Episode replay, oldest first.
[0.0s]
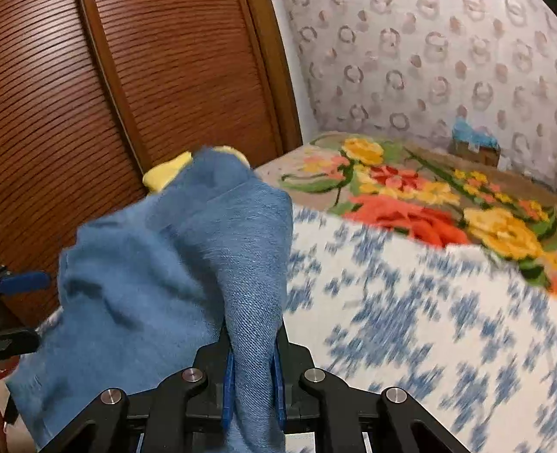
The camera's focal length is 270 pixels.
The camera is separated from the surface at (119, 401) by six centimetres.
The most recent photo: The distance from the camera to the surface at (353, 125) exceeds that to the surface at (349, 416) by one hundred ninety-eight centimetres.
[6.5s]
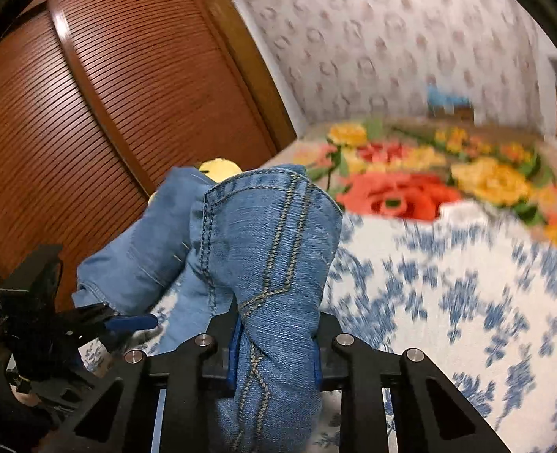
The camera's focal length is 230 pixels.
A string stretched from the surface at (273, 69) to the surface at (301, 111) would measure forty-seven centimetres.
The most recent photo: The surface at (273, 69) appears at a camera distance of one hundred eighty-two centimetres.
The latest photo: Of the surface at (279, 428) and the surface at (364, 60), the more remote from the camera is the surface at (364, 60).
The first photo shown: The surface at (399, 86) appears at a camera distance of one hundred sixty-four centimetres.
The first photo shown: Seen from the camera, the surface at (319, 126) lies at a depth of two hundred twenty-four centimetres.
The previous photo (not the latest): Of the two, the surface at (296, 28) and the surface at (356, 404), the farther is the surface at (296, 28).
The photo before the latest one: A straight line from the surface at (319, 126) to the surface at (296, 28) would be eighty-six centimetres long.
